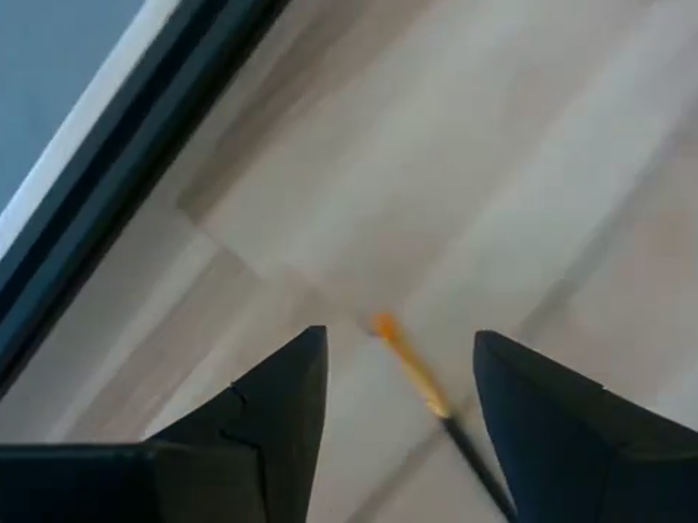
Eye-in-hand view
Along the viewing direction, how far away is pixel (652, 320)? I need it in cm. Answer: Roughly 15.6 cm.
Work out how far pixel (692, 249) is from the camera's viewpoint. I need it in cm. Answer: Roughly 15.2 cm.
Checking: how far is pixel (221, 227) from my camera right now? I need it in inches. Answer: Roughly 6.6 in.
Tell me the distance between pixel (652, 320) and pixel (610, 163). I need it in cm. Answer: Roughly 5.5 cm.
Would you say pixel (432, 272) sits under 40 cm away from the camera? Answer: Yes.
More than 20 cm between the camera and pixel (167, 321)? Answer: No.
